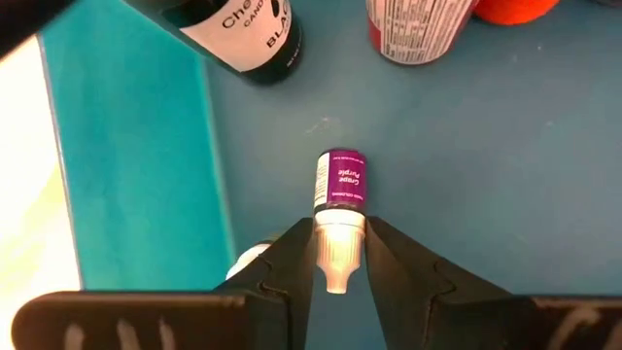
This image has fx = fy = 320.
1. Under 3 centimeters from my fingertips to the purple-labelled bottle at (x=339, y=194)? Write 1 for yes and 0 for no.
1
